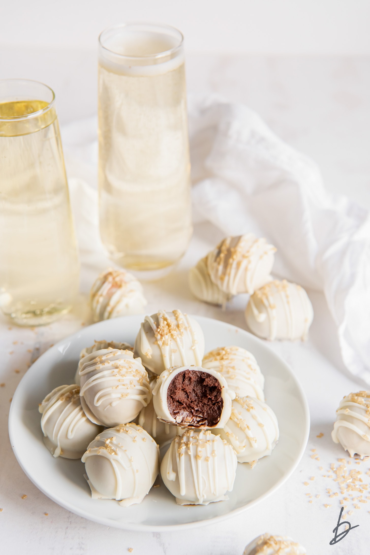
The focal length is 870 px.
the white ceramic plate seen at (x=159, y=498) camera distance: 42.8 centimetres.
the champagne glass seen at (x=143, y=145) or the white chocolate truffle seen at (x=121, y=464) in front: The white chocolate truffle.
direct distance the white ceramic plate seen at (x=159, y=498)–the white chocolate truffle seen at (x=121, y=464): 2.9 centimetres.
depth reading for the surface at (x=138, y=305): 55.4 centimetres.
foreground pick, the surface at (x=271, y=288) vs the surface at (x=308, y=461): The surface at (x=308, y=461).
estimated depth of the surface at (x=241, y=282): 55.8 centimetres.
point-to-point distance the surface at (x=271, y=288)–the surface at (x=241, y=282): 2.0 centimetres.
